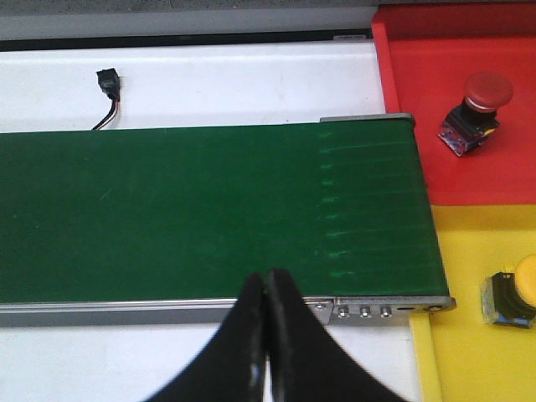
Prompt: side-to-side offset of the red tray at (430,46) from fingertips
Report lengths in centimeters. Roughly is fine. Format: JSON Positive means right.
Response: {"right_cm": 18}

Prompt: How much should the hand move in the plane at right angles to the fingers to point right at the red-capped button at (488,90)? Report lengths in centimeters. Roughly is fine. Format: JSON Count right and down as positive.
Response: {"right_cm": 18, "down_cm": -3}

Prompt: alignment move for the yellow tray at (471,359)? Report lengths in centimeters. Roughly is fine. Format: JSON Positive means right and down.
Response: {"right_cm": 15, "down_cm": 16}

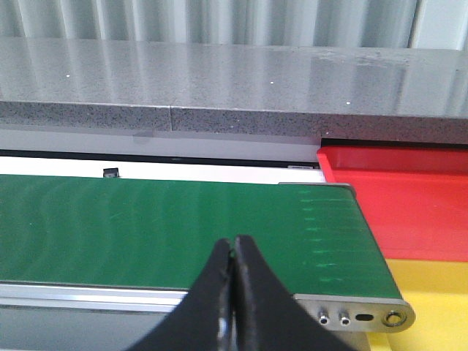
Prompt: side-to-side offset of the yellow tray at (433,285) from fingertips
Report lengths in centimeters. Roughly is fine. Format: JSON Positive means right.
Response: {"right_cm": 18}

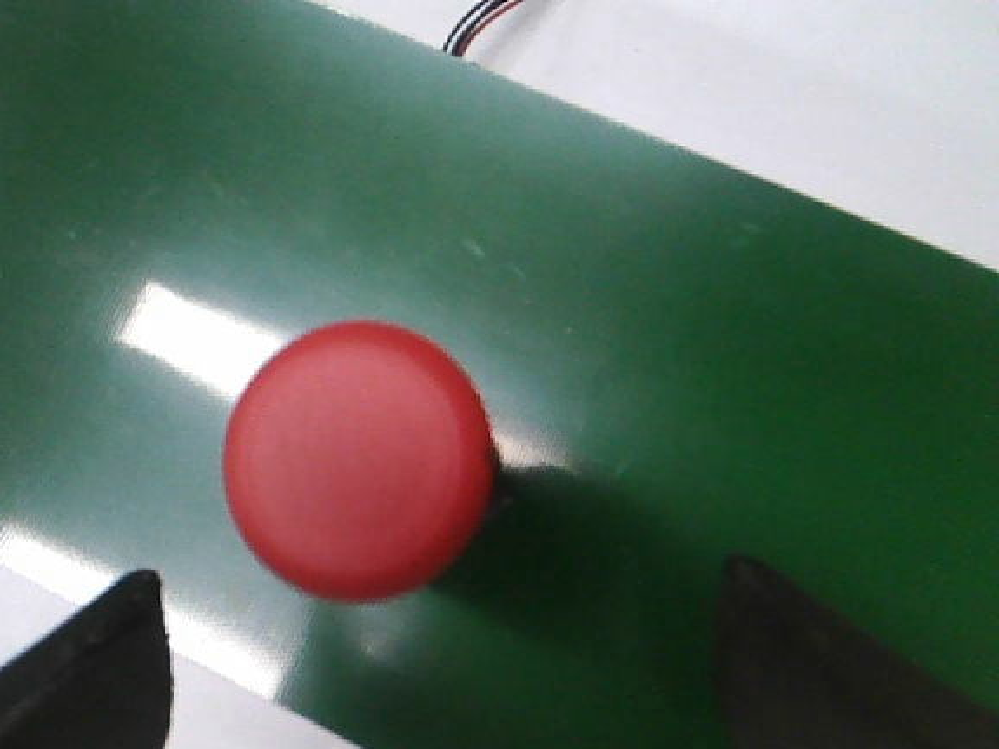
Prompt: side-to-side offset of the red button from fingertips
Report lengths in centimeters. Roughly is fine. Format: JSON Use signs: + is right.
Response: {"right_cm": -1}

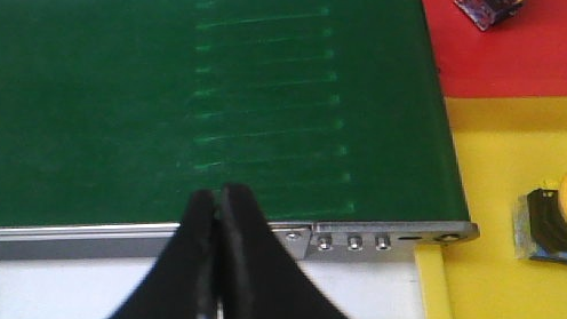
Prompt: side-to-side offset of the yellow tray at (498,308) from fingertips
Report lengths in centimeters. Roughly is fine. Format: JSON Positive means right.
Response: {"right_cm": 15}

